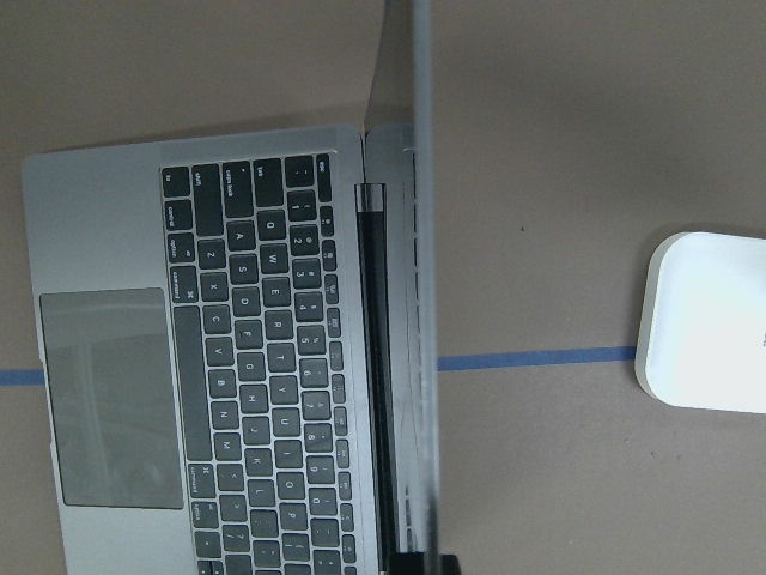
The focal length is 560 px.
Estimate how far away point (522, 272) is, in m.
0.38
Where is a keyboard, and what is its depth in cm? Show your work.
Location: (251, 250)
Edge pixels: (178, 377), (344, 362)
Apparent size = √((344 - 178)² + (377 - 362)²) = 167 px
True size ≈ 10.7 cm
Distance from the camera = focal length × true size / apparent size = 560 × 10.7 / 167 = 35.9 cm
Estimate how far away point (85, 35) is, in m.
0.34
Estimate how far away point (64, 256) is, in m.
0.35
